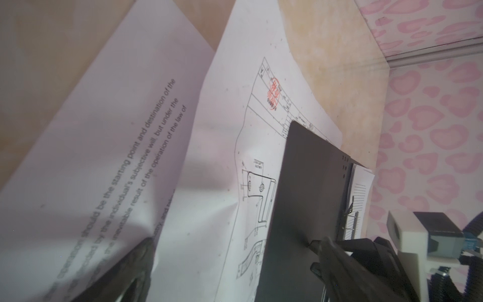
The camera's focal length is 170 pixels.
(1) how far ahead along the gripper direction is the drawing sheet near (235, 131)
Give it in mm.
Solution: 62
